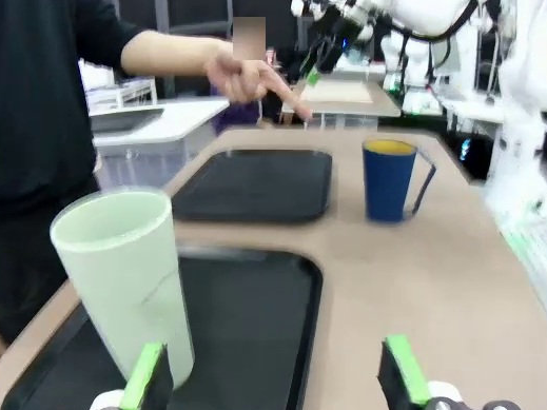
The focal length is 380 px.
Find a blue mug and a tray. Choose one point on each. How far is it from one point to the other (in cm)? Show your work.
Blue mug: at (387, 157), depth ≈ 47.8 cm
Tray: at (241, 186), depth ≈ 68.6 cm
Difference across the image ≈ 20.7 cm
Depth difference = 68.6 - 47.8 = 20.8 cm
Distance = √(difference across the image² + depth difference²) = √(20.7² + 20.8²) = 29.3 cm
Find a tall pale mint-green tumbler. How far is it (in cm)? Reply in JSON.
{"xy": [134, 249], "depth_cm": 22.5}
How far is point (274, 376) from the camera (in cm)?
32.0
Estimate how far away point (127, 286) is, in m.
0.23
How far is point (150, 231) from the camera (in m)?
0.23
